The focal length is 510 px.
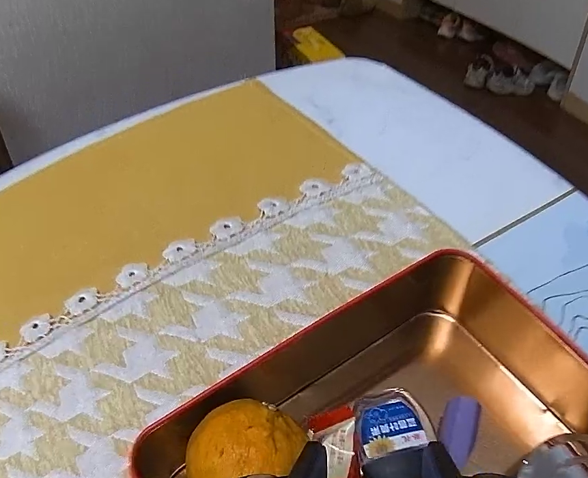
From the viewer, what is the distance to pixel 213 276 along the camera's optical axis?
12.42 inches

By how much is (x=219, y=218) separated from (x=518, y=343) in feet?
0.69

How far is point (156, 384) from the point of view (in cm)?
26.6

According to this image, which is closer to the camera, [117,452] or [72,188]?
[117,452]

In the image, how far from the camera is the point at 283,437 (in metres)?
0.18

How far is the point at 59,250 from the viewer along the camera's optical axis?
0.34 metres

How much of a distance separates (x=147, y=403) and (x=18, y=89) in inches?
38.13

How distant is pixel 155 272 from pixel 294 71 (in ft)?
0.92

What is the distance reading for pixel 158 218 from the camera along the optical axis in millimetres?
355

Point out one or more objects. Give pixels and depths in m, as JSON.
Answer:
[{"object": "blue label", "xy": [386, 440], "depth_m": 0.212}, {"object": "red tin", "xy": [523, 313], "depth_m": 0.221}, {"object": "purple wedge", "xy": [462, 423], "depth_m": 0.211}]

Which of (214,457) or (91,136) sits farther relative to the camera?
(91,136)

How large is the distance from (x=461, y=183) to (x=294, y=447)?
26.2 centimetres

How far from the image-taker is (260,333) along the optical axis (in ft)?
0.94

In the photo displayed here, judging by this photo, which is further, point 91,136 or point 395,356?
point 91,136

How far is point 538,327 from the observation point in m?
0.21

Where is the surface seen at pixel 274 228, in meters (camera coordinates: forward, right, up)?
(0.343, -0.013, 0.007)

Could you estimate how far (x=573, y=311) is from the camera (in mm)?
291

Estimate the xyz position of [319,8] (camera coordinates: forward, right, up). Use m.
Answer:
(2.515, 0.094, 1.225)
